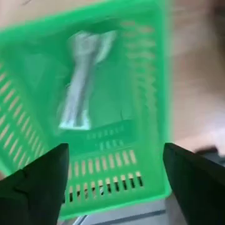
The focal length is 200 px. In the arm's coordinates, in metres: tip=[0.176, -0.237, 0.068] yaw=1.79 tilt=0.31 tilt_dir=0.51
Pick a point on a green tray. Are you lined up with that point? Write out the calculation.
Green tray: at (147, 93)
Spot straight below the gripper: (101, 88)
Offset right in the image ~ 0.026 m
Offset up in the image ~ 0.013 m (measured in the arm's xy plane; from this camera angle, the point appears below the landing spot)
Image right, in the arm's axes = (cos(yaw), sin(yaw)) = (cos(1.79), sin(1.79)) = (-0.217, 0.976)
Image up, in the arm's axes = (-sin(yaw), cos(yaw)) = (-0.976, -0.217)
Move = offset right * image right + offset up * image up = 0.026 * (-0.217, 0.976) + 0.013 * (-0.976, -0.217) = (-0.018, 0.023) m
New position = tip + move = (0.176, -0.237) + (-0.018, 0.023) = (0.158, -0.214) m
Length of the move = sqrt((-0.018)**2 + 0.023**2) = 0.029 m
Lined up (within 0.02 m)? 0.029 >= 0.02, so no
